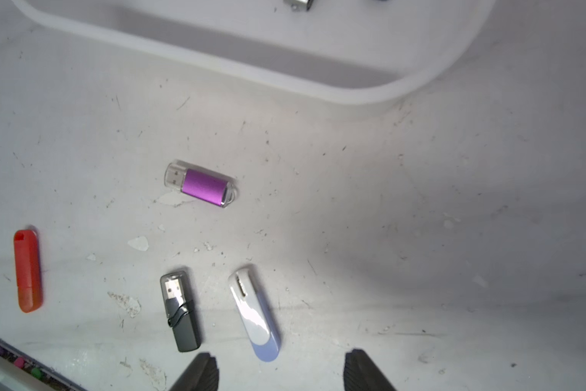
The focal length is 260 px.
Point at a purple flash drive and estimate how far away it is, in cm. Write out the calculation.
Position in the image: (194, 182)
Opposite edges: (165, 172), (234, 197)
Size in pixels = √((234 − 165)² + (197 − 172)²) = 73 px
Real size ≈ 5.4 cm
Distance from the camera = focal length × real size ÷ size in pixels = 260 × 5.4 ÷ 73 = 19.2 cm
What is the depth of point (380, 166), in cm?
16.4
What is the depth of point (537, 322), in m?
0.150
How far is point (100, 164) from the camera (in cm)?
20.6
